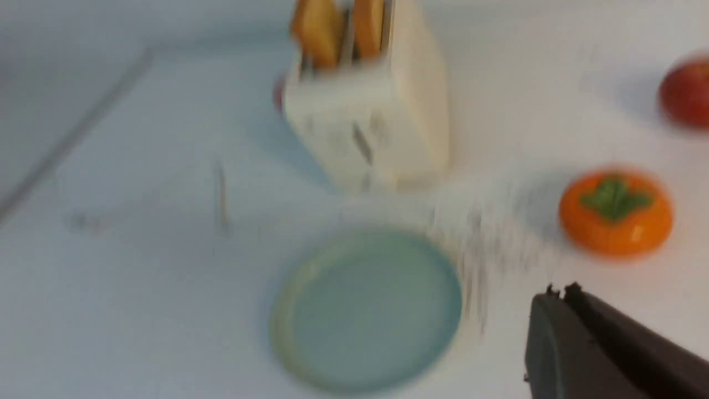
far object pixel (538, 88) vs pixel (604, 259) ... Pixel (538, 88).
pixel (21, 40) distance from viewpoint ... 107.9cm.
dist pixel (115, 199) to pixel (205, 216) ... 20.2cm.
depth reading for pixel (543, 51) ... 65.1cm.
straight-line distance pixel (543, 51) to pixel (538, 88) ... 7.4cm.
3D dist pixel (21, 40) to pixel (302, 170) ... 85.3cm.
